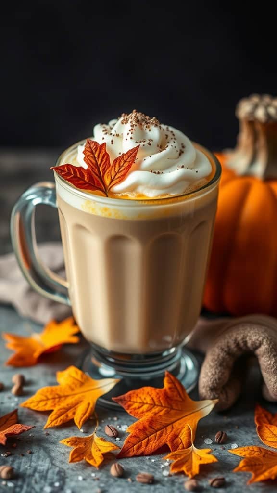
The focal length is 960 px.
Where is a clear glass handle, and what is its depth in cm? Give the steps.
Position in the image: (31, 245)
Endpoints: (26, 190), (45, 295)
Size in pixels = √((45 - 26)² + (295 - 190)²) = 107 px
Physical size ≈ 6.1 cm
Distance from the camera = focal length × physical size / size in pixels = 960 × 6.1 / 107 = 54.7 cm
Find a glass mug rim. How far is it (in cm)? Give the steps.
Position in the image: (141, 201)
Endpoints: (62, 186), (218, 181)
Size in pixels = √((218 - 62)² + (186 - 181)²) = 156 px
Physical size ≈ 7.7 cm
Distance from the camera = focal length × physical size / size in pixels = 960 × 7.7 / 156 = 47.4 cm
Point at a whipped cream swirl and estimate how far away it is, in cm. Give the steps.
Position in the image: (153, 156)
Endpoints: (94, 130), (206, 178)
Size in pixels = √((206 - 94)² + (178 - 130)²) = 122 px
Physical size ≈ 6.2 cm
Distance from the camera = focal length × physical size / size in pixels = 960 × 6.2 / 122 = 48.8 cm
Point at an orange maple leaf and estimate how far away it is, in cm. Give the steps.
Position in the image: (161, 417)
Endpoints: (119, 454), (217, 400)
Size in pixels = √((217 - 119)² + (454 - 400)²) = 112 px
Physical size ≈ 5.9 cm
Distance from the camera = focal length × physical size / size in pixels = 960 × 5.9 / 112 = 50.6 cm
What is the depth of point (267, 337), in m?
0.51
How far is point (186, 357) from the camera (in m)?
0.57
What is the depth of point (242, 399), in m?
0.53
